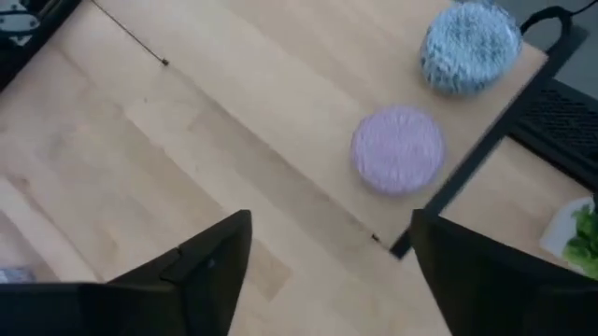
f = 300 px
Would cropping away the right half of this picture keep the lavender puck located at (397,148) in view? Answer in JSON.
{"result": "no"}
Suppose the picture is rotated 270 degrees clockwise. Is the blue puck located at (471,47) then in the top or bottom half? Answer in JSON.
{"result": "top"}
